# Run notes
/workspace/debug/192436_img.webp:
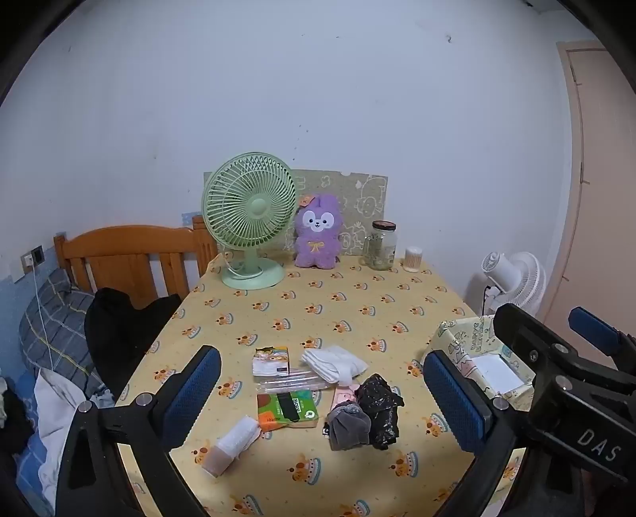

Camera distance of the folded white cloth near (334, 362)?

12.3 in

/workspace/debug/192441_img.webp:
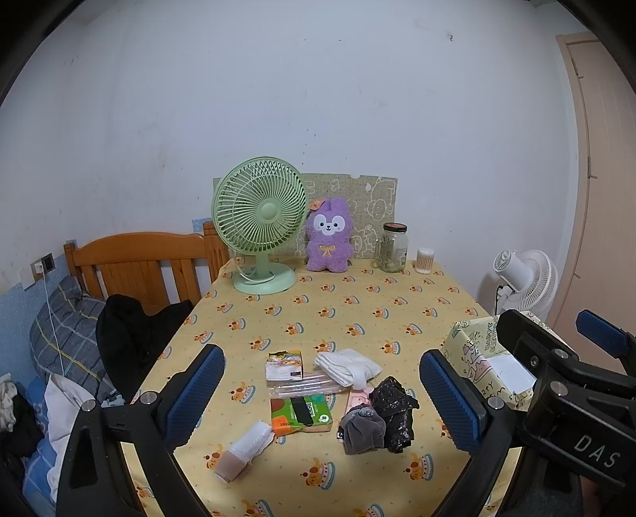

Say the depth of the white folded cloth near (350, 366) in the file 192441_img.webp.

12.0 in

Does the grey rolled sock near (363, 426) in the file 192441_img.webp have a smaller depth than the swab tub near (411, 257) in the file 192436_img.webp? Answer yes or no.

yes

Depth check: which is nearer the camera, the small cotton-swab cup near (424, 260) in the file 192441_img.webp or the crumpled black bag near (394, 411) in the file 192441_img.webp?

the crumpled black bag

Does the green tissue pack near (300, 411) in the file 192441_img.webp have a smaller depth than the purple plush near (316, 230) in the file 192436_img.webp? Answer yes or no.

yes

